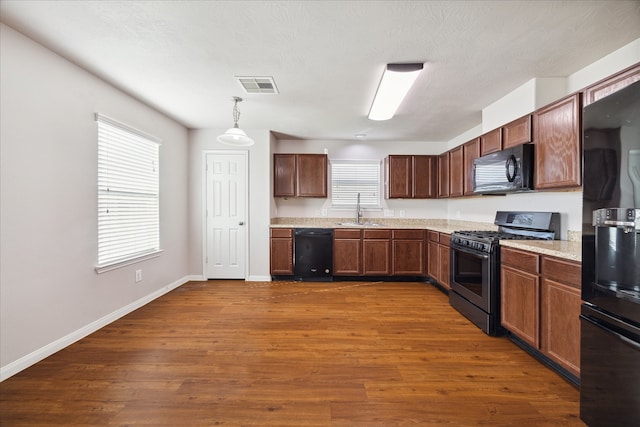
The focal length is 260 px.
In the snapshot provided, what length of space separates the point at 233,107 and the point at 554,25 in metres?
3.11

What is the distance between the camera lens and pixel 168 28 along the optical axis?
5.97 feet

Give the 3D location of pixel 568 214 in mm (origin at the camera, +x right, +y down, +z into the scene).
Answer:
(2330, 9, 2395)

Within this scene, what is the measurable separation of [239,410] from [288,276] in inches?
108

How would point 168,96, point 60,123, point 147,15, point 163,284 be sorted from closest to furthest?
point 147,15, point 60,123, point 168,96, point 163,284

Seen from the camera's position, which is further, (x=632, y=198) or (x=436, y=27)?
(x=436, y=27)

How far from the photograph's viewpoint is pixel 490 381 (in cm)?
181

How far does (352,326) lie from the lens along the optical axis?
2.62m

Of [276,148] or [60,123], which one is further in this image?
[276,148]

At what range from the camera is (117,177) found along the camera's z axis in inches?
110

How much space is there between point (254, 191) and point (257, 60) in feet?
7.61

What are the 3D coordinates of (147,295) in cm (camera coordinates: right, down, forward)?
(-219, 104, 324)

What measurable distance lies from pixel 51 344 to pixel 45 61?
2.29 metres

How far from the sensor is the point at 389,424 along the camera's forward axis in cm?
145

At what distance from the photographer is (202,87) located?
8.93 feet

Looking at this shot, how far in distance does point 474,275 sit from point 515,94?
6.50ft

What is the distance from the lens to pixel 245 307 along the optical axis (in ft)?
10.3

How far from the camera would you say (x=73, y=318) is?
7.46 ft

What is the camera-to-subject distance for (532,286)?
202cm

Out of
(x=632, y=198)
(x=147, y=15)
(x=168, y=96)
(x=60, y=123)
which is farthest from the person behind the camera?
(x=168, y=96)

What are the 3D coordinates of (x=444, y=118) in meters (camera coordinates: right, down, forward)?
(1.76, -1.34, 3.61)

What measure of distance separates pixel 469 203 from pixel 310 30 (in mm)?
3575

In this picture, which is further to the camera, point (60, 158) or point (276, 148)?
point (276, 148)
